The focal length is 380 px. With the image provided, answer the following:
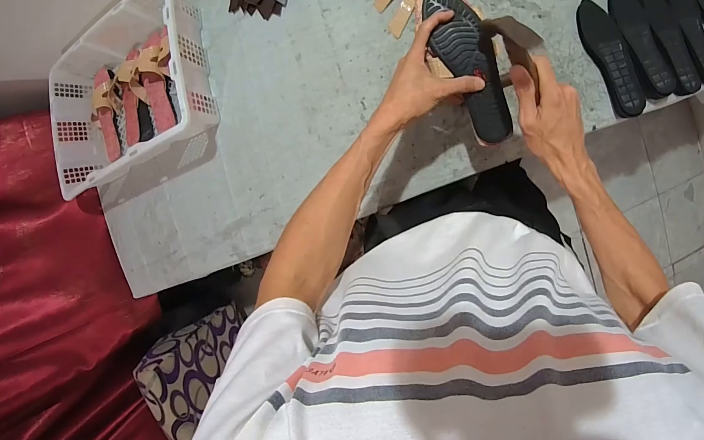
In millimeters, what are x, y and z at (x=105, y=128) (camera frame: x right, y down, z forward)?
(-648, -203, 791)

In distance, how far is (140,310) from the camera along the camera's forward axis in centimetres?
95.3

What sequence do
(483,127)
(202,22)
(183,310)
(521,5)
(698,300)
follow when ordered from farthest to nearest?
(183,310) > (202,22) > (521,5) > (483,127) > (698,300)

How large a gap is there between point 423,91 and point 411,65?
0.039 m

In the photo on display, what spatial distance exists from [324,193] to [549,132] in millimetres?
259

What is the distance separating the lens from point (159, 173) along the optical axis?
0.806 m

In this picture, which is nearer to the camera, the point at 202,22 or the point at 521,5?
the point at 521,5

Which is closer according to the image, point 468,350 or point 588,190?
point 468,350

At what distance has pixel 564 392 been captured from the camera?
0.168 m

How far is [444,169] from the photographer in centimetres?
64.5

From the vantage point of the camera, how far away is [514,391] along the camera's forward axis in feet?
0.591

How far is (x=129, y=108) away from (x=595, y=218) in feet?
3.147

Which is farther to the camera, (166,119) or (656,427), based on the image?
(166,119)

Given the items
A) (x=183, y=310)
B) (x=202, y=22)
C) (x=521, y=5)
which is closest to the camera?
(x=521, y=5)

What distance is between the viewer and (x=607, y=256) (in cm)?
35.5

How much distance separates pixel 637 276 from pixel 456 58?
14.06 inches

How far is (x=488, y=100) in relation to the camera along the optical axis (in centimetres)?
46.5

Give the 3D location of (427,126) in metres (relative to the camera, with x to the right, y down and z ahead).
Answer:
(0.133, -0.167, 0.645)

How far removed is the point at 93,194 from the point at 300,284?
0.819 m

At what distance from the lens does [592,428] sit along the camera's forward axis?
14.4 cm

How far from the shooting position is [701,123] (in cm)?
100.2

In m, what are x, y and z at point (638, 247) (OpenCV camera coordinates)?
(0.319, 0.041, 0.333)

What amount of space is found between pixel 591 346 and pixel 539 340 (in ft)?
0.123
